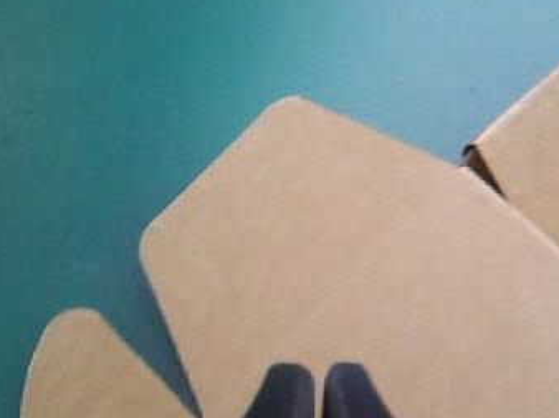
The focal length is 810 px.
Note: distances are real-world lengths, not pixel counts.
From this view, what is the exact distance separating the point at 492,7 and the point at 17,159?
1.081ft

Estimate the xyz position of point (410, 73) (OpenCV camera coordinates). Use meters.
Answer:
(0.087, -0.090, 0.537)

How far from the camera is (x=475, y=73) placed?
53.5 centimetres

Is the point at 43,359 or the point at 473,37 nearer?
the point at 43,359

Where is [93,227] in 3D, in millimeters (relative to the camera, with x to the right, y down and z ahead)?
(-111, 11, 493)

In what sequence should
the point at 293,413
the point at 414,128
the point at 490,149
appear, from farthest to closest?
the point at 414,128
the point at 490,149
the point at 293,413

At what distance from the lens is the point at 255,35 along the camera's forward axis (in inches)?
21.79

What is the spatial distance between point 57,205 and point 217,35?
0.157 m

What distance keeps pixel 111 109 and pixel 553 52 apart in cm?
29.3

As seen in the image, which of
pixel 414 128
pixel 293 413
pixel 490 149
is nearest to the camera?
pixel 293 413

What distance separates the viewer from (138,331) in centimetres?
46.4

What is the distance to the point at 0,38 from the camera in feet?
1.825

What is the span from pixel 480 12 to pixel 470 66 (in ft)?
0.152

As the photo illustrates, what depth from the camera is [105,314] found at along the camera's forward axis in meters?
0.468

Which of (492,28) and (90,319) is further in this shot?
(492,28)

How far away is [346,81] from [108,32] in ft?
0.540

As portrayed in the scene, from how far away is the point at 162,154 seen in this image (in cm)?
51.4

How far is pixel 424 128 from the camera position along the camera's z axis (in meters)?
0.518

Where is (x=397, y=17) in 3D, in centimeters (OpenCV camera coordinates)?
(8.1, -13.1, 55.7)

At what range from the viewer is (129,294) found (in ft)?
1.554

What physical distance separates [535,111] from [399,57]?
0.156 metres

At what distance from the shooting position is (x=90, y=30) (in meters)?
0.558

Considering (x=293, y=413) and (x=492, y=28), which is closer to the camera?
(x=293, y=413)
